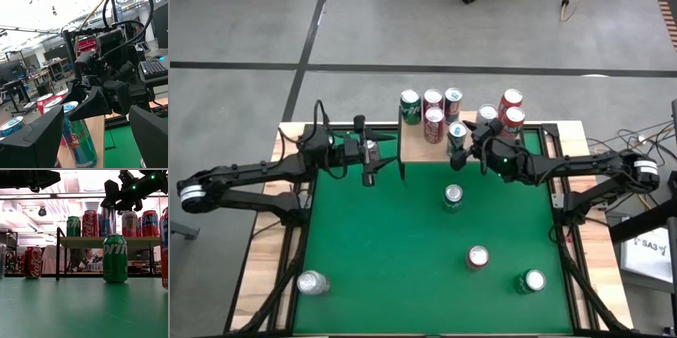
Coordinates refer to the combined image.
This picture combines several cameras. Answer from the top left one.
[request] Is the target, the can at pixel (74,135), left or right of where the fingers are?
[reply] Pretty sure it's left.
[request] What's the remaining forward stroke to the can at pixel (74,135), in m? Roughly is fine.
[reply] 0.15 m from the fingertips.
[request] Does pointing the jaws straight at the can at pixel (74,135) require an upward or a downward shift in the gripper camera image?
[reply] It has to go down to point at the can at pixel (74,135).
